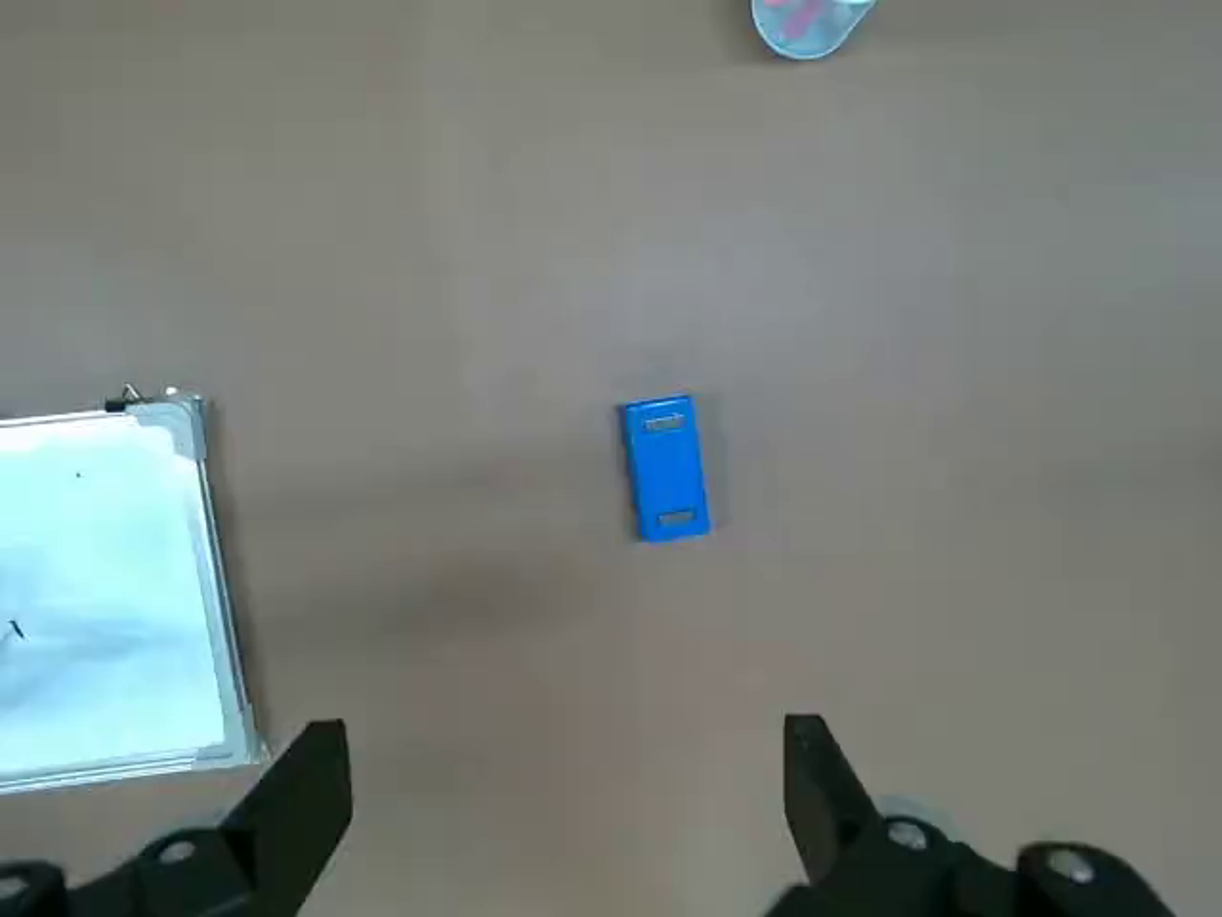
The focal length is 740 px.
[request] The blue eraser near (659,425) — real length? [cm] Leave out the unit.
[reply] 10.6
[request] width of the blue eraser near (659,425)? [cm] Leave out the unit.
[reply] 5.5
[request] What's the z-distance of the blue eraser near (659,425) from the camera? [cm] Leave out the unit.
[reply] 55.6
